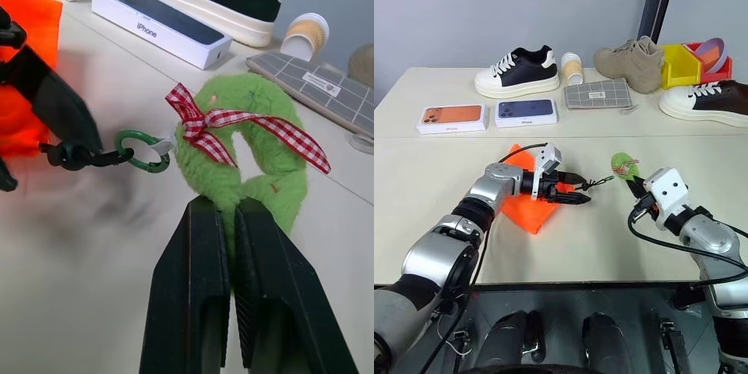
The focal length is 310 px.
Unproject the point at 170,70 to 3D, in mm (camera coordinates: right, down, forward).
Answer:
(-19, -136, 360)

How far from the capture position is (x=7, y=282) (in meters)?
0.143

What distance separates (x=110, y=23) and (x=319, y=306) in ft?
1.441

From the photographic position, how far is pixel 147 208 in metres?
0.199

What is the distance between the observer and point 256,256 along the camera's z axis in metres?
0.067

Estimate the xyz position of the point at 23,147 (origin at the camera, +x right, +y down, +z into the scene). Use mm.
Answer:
(-98, -24, 183)

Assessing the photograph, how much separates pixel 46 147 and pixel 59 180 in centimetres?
4.9

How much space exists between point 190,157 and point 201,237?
0.099 feet

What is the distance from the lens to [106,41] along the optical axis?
1.188ft

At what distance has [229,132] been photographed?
0.337 feet

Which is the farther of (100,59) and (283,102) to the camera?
(100,59)

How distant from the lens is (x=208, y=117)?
0.317 feet

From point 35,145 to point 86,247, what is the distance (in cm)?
7.1

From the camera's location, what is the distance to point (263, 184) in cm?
10.4

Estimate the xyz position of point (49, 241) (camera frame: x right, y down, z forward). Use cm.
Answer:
(-7.3, 2.9, 16.3)

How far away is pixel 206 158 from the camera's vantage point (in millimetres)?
94

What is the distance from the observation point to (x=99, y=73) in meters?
0.302

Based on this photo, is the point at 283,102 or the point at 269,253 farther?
the point at 283,102

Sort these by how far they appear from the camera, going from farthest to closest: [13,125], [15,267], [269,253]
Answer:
[13,125] > [15,267] > [269,253]

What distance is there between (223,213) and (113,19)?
15.66 inches

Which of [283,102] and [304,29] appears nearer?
[283,102]

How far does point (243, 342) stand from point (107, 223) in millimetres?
128

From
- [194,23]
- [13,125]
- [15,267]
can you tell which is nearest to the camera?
[15,267]
